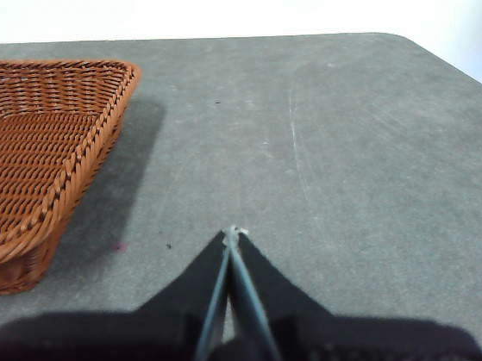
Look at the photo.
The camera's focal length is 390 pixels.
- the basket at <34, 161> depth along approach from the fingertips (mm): 219
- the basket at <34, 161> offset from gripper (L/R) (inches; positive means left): 7.2
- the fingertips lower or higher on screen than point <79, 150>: lower
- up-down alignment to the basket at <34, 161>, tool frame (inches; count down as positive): 2.2
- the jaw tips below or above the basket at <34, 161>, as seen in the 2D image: below
